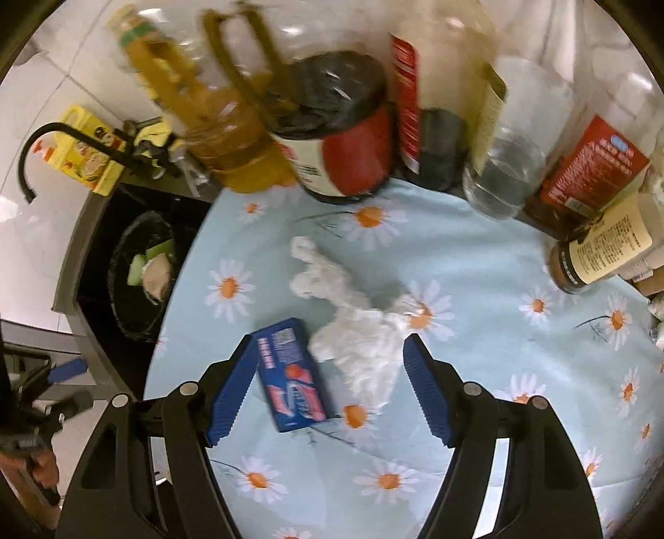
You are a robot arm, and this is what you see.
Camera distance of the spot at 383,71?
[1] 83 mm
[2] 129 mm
[2] 129 mm
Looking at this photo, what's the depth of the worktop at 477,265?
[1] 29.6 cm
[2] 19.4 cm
[2] 19.4 cm
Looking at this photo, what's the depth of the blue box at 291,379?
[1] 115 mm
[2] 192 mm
[2] 192 mm
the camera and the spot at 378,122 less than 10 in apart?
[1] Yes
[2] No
[1] Yes
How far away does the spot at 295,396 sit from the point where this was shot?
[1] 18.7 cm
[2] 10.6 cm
[1] 18.7 cm
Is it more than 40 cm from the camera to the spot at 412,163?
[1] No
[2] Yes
[1] No
